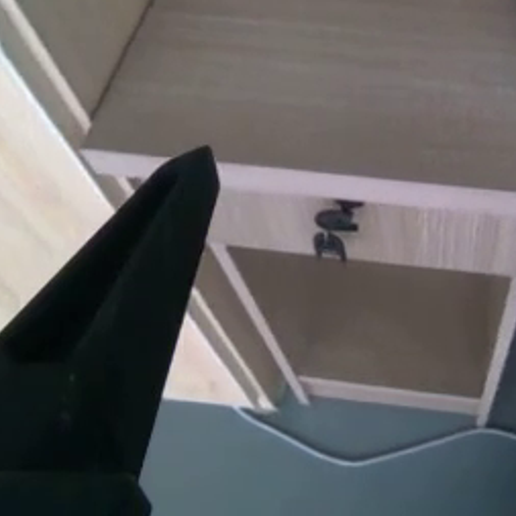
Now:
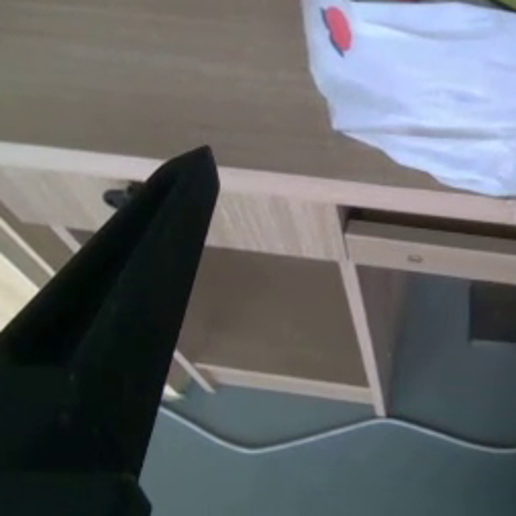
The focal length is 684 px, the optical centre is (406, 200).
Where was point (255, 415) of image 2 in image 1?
[353, 427]
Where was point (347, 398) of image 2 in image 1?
[451, 409]
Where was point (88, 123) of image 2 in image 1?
[310, 142]
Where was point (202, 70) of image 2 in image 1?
[414, 86]
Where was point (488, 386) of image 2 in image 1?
out of view
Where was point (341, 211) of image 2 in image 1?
out of view
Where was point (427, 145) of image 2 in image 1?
out of view
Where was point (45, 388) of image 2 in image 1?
on the gripper
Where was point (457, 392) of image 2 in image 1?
out of view
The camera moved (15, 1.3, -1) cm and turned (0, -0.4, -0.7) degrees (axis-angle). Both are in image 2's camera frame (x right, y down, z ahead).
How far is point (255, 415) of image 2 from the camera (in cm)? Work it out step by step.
Same point in image 1: (353, 427)
Lens distortion: small
Without the rotation = (353, 427) rotated by (0, 0.4, 0.7) degrees = (355, 426)
Shift in x = 355 - 255 = 100 px
Pixels from centre = 355 - 406 = -51 px
Depth = (focal length * move right - pixels from centre * move ahead) / shift = (684 * 15 - (-51) * (-1)) / 100 = (10260 - 51) / 100 = 10209 / 100 = 102.1 cm
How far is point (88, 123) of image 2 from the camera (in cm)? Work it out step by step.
Same point in image 1: (310, 142)
Lens distortion: small
Without the rotation = (310, 142) rotated by (0, 0.4, 0.7) degrees = (316, 141)
Shift in x = 316 - 88 = 228 px
Pixels from centre = 316 - 406 = -90 px
Depth = (focal length * move right - pixels from centre * move ahead) / shift = (684 * 15 - (-90) * (-1)) / 228 = (10260 - 90) / 228 = 10170 / 228 = 44.6 cm
